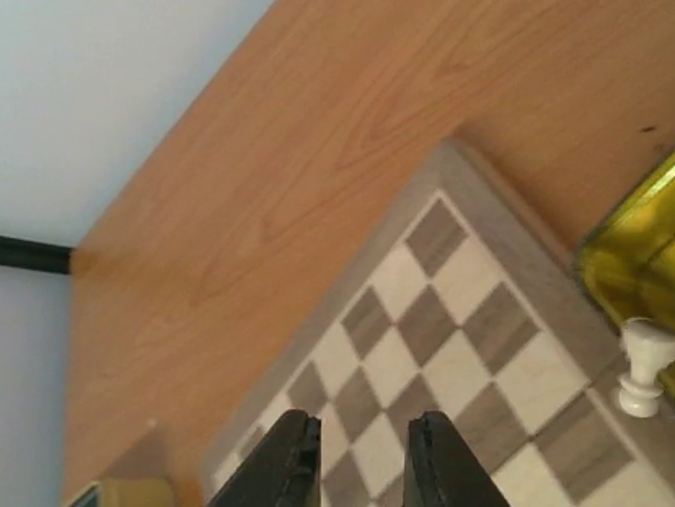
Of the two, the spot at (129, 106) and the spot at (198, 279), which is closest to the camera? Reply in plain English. The spot at (198, 279).
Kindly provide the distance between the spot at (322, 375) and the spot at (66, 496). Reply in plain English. It comes to 47.9 centimetres.
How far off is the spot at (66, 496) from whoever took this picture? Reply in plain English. Around 69.8 centimetres.
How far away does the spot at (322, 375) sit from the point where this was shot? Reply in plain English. Roughly 35.9 centimetres.
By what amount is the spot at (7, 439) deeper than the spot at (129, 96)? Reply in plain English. 11.1 centimetres, approximately.
